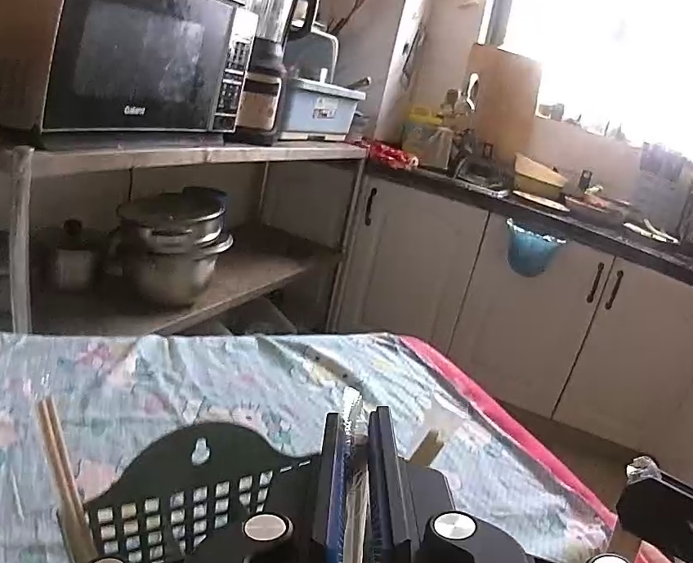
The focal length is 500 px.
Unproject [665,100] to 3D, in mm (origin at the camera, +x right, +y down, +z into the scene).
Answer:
(1298, -763, 1670)

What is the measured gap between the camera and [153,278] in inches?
38.04

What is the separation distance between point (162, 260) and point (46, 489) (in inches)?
25.65

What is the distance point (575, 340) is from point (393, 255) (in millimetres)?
647

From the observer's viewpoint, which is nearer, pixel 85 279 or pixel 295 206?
pixel 85 279

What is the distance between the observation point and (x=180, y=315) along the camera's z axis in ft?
3.29

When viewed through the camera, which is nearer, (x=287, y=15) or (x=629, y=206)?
(x=287, y=15)

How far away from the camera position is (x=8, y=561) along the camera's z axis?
0.27m

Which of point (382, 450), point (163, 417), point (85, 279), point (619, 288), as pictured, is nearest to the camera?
point (382, 450)

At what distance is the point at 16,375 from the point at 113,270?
0.58 meters

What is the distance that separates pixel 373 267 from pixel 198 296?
749mm

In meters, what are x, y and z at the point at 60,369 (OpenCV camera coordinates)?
(-0.331, 0.097, 0.509)

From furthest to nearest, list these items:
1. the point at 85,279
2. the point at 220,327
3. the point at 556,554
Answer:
the point at 220,327 > the point at 85,279 > the point at 556,554

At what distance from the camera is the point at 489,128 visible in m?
1.87

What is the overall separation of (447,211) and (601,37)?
3.701 feet

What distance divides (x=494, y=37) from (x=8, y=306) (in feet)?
6.60

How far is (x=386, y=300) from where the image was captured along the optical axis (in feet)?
5.53

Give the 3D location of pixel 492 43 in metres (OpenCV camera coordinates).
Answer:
(0.618, -1.024, 1.927)

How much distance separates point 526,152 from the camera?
1.87 meters

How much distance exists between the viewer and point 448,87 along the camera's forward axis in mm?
1942

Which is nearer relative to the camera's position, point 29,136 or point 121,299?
point 29,136

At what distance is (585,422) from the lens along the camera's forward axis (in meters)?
1.49

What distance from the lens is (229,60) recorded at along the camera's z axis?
911 mm
